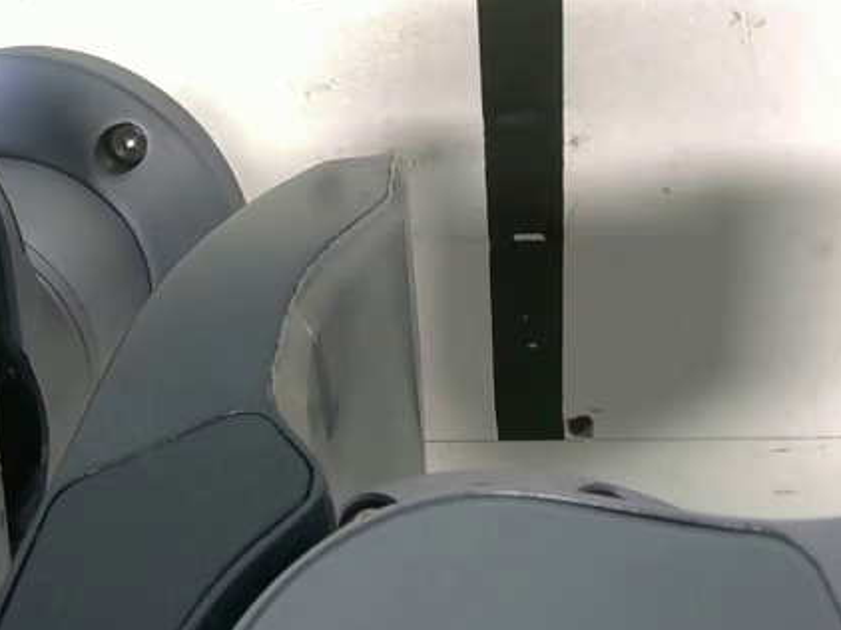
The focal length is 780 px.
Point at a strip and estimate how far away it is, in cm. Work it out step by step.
Location: (521, 156)
Edge pixels: (485, 174), (562, 174)
Size in the image = 562 - 485 = 77 px
Actual size ≈ 2.0 cm
Distance from the camera = focal length · actual size / size in the image = 780 · 2.0 / 77 = 20.3 cm
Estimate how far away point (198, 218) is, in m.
0.201
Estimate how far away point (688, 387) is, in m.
0.226
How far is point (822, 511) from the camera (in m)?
0.241
